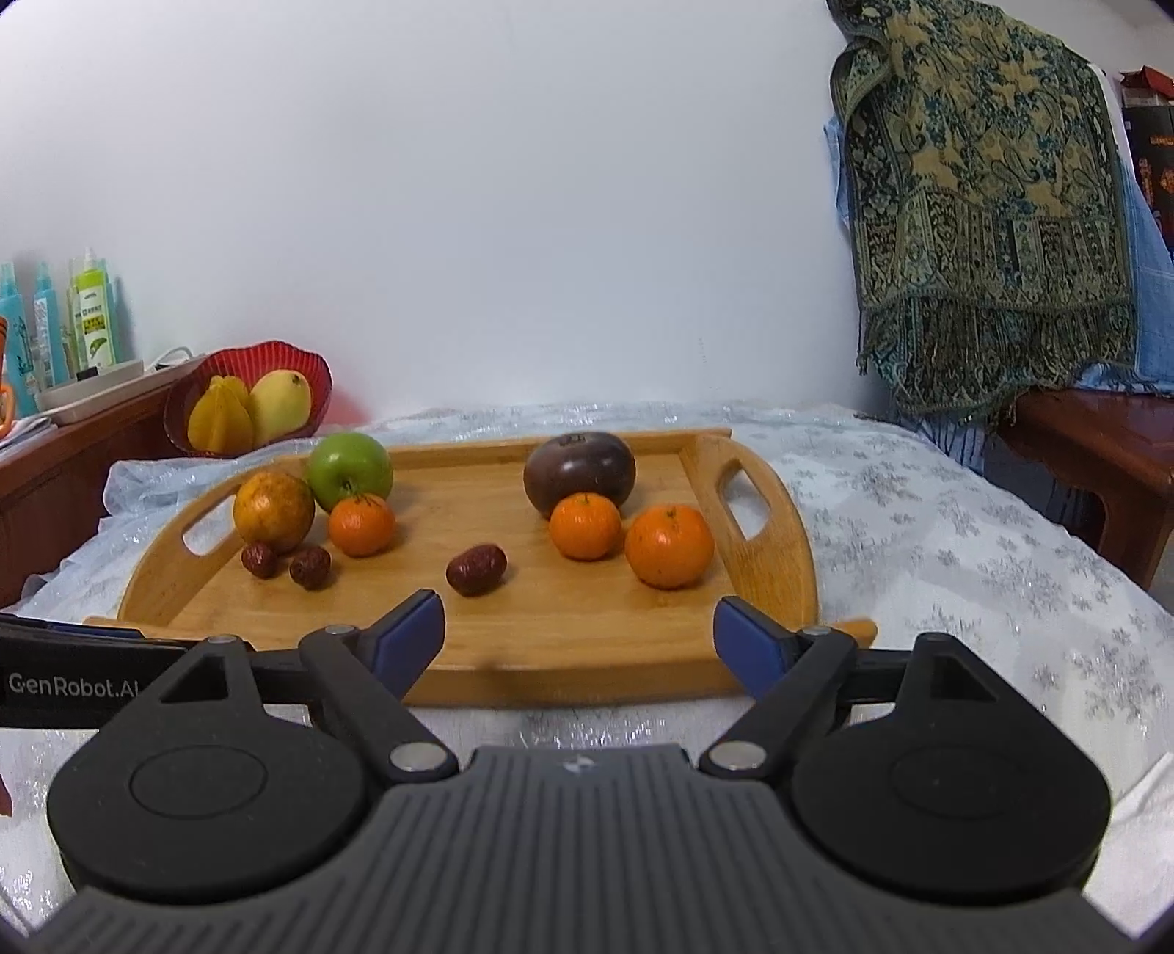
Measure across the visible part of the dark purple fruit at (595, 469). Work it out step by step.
Physical size ≈ 6.6 cm
Edges: (524, 482), (634, 462)
Size in pixels = sqrt((634 - 524)^2 + (482 - 462)^2) = 112 px
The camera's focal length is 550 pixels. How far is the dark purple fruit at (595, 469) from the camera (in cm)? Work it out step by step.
Distance from the camera = focal length * physical size / size in pixels = 550 * 6.6 / 112 = 32.4 cm
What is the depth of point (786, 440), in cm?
48.5
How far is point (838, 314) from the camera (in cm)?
70.2
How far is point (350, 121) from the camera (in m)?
0.592
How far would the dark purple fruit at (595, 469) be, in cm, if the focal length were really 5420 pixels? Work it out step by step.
Distance from the camera = focal length * physical size / size in pixels = 5420 * 6.6 / 112 = 319.4 cm
